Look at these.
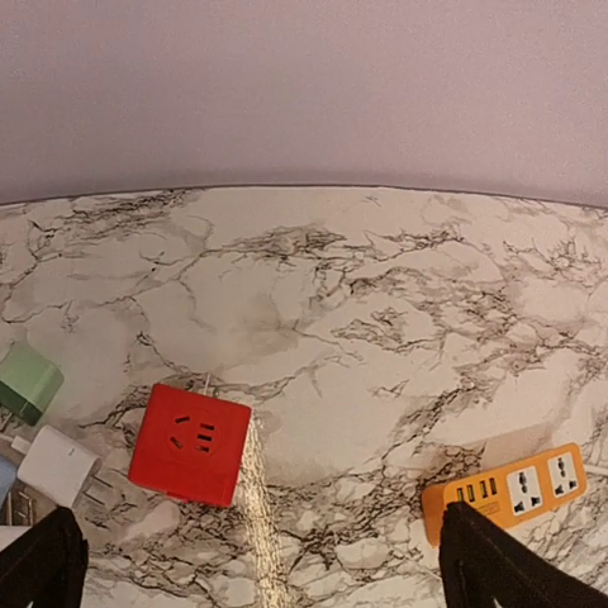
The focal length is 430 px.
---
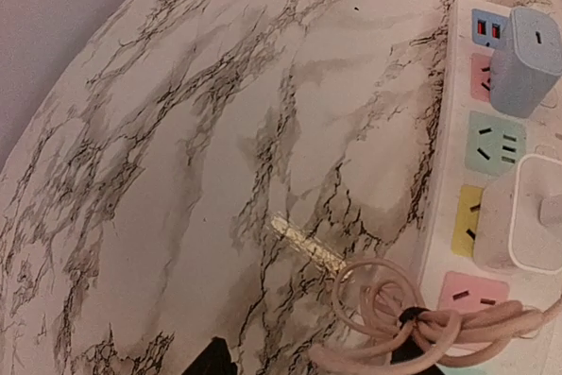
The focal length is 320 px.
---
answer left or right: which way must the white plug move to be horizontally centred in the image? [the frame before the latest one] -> right
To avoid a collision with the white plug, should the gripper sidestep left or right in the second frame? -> left
